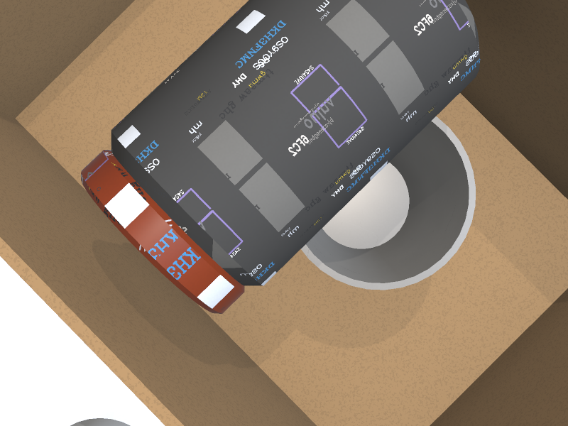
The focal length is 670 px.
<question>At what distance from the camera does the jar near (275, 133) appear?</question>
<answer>About 0.217 meters.</answer>
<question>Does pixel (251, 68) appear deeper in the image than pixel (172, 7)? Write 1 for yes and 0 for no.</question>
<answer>0</answer>
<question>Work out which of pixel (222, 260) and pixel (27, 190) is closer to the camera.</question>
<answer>Pixel (222, 260).</answer>
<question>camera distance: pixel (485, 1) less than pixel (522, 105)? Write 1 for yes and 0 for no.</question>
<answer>1</answer>
